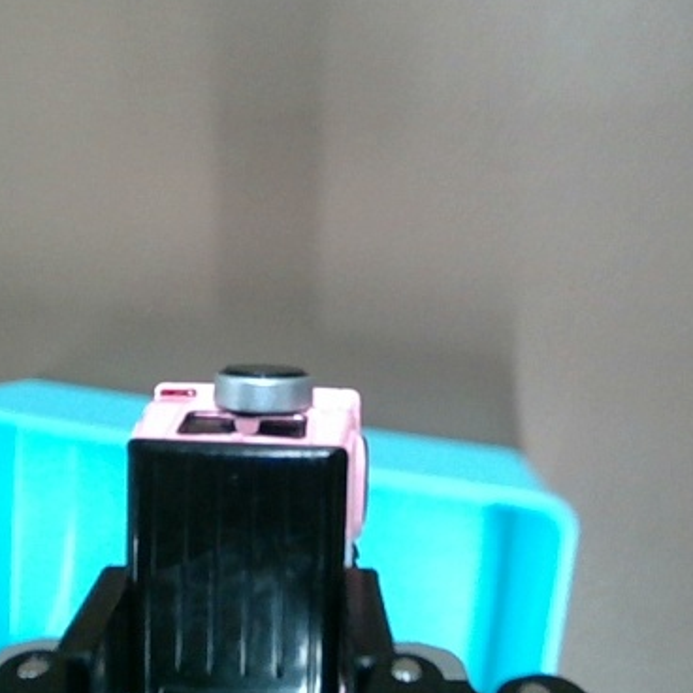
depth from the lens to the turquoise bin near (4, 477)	439 millimeters
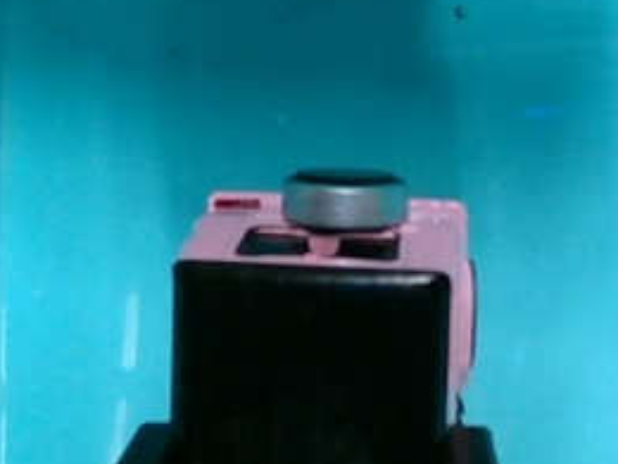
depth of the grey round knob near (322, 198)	150 millimeters
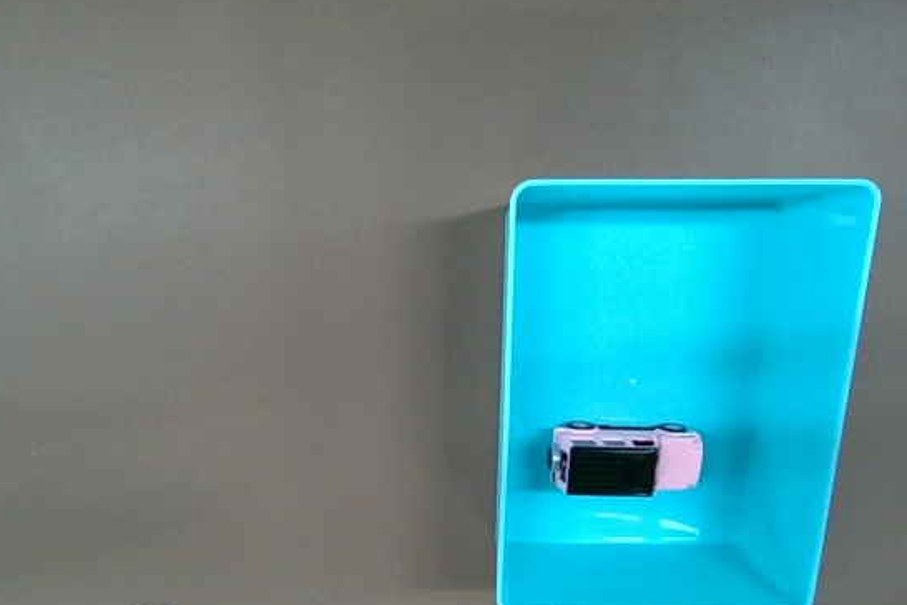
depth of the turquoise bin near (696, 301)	534 millimeters
